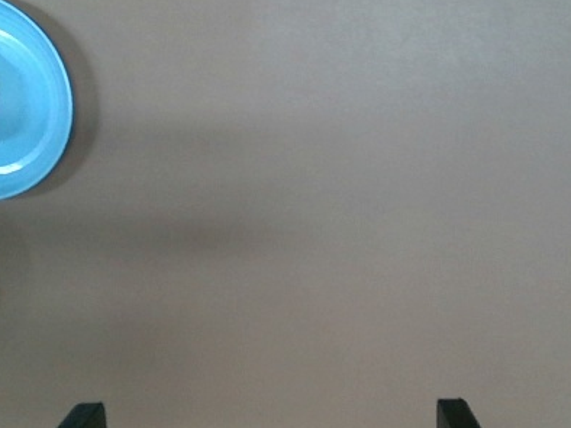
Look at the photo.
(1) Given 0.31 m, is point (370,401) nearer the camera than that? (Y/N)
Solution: N
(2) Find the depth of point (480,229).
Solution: 0.57 m
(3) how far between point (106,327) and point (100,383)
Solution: 0.07 m
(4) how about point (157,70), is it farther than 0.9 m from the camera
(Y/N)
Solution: N
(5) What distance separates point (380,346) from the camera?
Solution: 0.61 m
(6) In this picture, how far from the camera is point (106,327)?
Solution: 0.62 m
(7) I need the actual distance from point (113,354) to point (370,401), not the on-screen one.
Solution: 0.29 m
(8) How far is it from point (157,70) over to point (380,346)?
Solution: 0.37 m
